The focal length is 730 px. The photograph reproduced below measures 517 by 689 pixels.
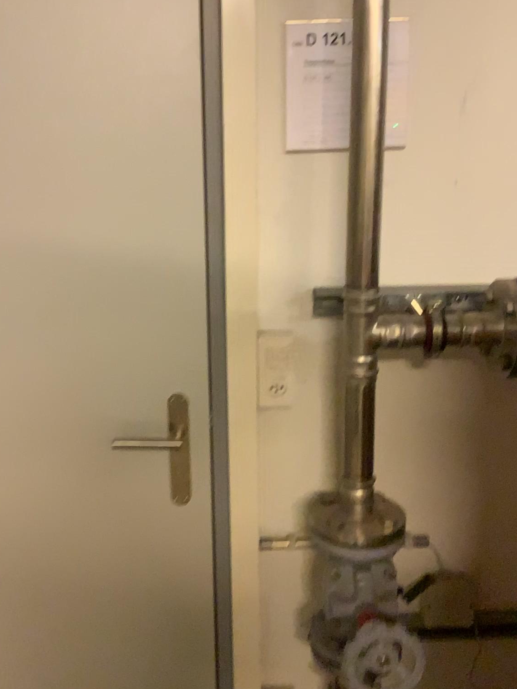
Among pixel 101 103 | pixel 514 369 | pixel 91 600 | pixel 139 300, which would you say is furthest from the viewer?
pixel 91 600

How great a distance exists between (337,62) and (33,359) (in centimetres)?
78

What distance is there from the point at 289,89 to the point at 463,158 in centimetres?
34

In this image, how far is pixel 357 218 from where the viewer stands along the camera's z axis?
1129 mm

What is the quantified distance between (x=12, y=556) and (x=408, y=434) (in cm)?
84

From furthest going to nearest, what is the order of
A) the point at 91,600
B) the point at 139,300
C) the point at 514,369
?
the point at 91,600 > the point at 139,300 > the point at 514,369

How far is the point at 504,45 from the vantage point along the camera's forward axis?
1276 mm

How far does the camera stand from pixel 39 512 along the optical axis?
146 centimetres

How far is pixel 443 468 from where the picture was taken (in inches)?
58.6

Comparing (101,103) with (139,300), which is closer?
(101,103)

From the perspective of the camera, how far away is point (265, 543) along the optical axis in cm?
151

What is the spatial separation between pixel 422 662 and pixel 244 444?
2.08ft

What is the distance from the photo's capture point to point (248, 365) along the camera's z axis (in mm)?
1385

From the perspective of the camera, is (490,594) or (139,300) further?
(490,594)

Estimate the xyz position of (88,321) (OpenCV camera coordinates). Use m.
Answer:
(-0.32, -0.04, 1.36)

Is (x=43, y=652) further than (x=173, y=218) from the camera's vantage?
Yes

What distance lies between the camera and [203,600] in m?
1.53

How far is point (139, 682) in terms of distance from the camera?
5.16 ft

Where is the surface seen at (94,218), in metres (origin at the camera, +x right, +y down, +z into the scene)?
(-0.30, -0.23, 1.31)

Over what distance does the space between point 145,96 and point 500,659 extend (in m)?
1.38

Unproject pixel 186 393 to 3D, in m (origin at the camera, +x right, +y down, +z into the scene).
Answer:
(-0.14, 0.09, 1.41)

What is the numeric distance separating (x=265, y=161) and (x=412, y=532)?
0.80m

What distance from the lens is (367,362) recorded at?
1147 mm
